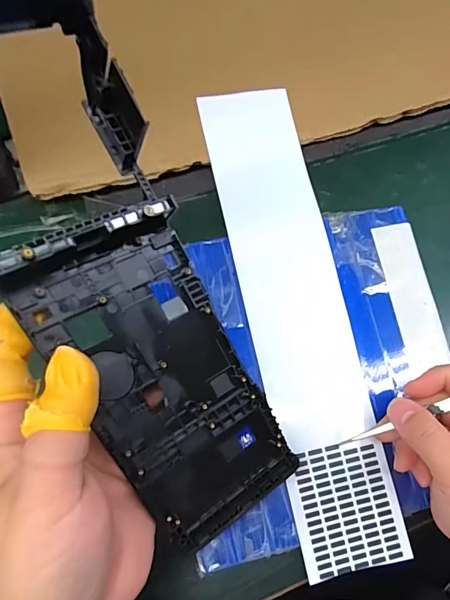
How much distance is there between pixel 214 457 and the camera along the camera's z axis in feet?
0.651

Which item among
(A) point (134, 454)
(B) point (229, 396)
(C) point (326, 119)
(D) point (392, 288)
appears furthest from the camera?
(C) point (326, 119)

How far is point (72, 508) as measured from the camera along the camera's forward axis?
0.467 feet

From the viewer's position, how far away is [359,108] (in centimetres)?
33.1

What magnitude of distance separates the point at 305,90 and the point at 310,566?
13.05 inches

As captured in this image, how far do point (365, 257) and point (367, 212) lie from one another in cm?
3.6

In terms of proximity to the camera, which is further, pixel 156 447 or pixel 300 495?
pixel 300 495

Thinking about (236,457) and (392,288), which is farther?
(392,288)

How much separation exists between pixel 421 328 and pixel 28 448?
23.6 cm

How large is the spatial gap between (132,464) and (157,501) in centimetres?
2.2

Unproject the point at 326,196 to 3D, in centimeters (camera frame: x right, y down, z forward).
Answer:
(7.5, -6.9, 30.5)

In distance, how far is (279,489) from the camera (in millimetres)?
230

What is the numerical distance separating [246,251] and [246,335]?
59 millimetres

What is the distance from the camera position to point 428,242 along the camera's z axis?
0.963 feet

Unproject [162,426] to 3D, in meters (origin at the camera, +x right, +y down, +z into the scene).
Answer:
(-0.028, 0.061, 0.192)

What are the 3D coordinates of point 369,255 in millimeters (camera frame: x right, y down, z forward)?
(102, -29, 285)

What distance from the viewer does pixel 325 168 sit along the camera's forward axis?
31.8 centimetres

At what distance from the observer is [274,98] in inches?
13.17

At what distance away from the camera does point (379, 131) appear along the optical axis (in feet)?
1.091

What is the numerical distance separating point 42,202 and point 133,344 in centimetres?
16.8

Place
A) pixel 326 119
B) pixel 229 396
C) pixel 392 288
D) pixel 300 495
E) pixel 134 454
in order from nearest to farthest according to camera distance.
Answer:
pixel 134 454 → pixel 229 396 → pixel 300 495 → pixel 392 288 → pixel 326 119

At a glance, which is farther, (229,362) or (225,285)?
(225,285)

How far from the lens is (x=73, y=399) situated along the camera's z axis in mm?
154
